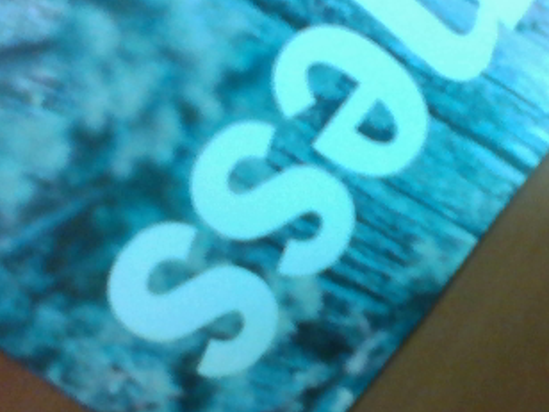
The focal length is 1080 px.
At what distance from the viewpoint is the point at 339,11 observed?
147 mm

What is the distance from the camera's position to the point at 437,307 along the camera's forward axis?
15.3cm

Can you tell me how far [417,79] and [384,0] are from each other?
0.038 feet

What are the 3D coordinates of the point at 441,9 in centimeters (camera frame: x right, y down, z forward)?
(2.3, -2.7, 14.9)

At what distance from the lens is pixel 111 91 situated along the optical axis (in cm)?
14.3

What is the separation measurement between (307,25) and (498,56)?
28 millimetres

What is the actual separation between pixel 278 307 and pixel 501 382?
3.5cm

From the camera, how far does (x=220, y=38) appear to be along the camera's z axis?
0.475 feet

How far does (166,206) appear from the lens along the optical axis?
5.73 inches

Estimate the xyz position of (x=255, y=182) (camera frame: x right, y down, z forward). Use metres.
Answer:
(-0.003, -0.003, 0.147)

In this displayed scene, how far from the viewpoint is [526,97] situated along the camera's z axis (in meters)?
0.152

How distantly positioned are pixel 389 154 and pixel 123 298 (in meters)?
0.041

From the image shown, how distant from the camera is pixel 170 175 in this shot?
145mm

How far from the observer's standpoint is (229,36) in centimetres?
14.5

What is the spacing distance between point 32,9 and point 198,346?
4.9 cm

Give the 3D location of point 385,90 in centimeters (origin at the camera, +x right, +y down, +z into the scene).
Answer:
(1.5, -1.6, 14.9)

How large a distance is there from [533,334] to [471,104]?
0.035 m

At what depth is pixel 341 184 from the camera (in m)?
0.149
